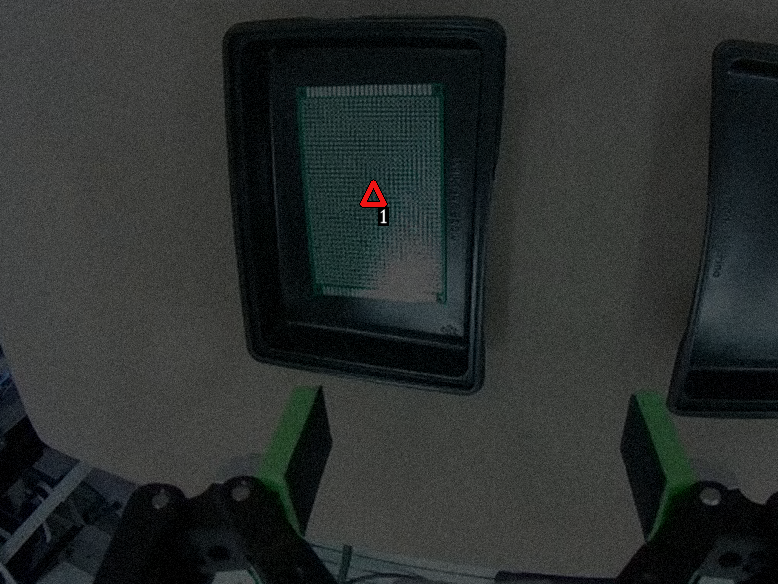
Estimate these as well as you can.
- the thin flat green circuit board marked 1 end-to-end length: 12.0 cm
